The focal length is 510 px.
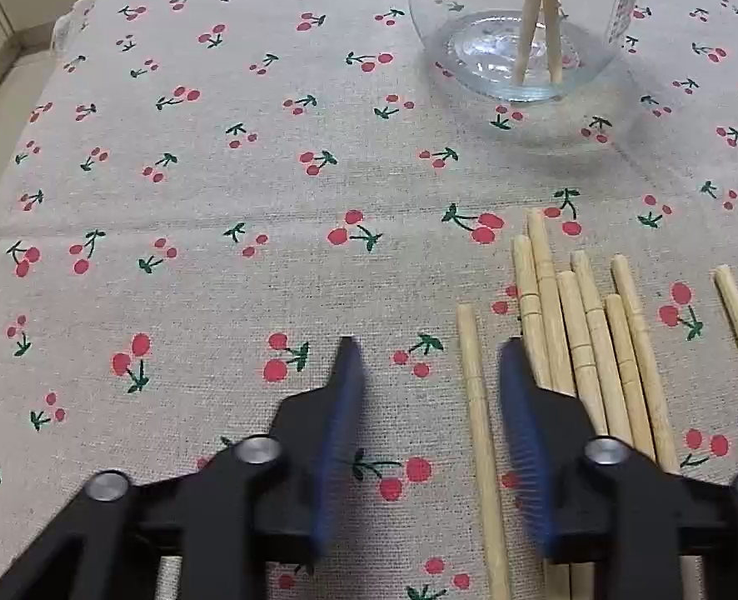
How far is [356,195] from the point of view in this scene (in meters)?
0.160

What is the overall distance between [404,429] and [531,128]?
0.112 meters

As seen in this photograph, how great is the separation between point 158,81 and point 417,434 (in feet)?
0.586

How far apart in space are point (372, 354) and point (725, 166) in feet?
0.468

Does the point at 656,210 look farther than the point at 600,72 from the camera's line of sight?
No

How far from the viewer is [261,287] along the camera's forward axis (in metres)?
0.148

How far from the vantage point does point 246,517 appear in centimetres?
7.1

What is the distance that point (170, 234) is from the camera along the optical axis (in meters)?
0.159

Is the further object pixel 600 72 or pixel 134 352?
pixel 600 72

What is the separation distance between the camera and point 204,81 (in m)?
0.193

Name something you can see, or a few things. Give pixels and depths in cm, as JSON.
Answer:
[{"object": "single chopstick", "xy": [486, 474], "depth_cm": 11.9}]

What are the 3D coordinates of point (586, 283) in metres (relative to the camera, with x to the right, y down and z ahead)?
(0.061, -0.003, 0.136)

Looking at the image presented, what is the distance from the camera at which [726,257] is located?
135mm

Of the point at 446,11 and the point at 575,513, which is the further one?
the point at 446,11

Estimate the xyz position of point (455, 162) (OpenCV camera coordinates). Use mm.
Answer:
(28, -45, 163)

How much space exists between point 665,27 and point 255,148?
0.194m

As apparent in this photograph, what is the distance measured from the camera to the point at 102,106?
193mm

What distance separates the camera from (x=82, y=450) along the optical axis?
12.9cm
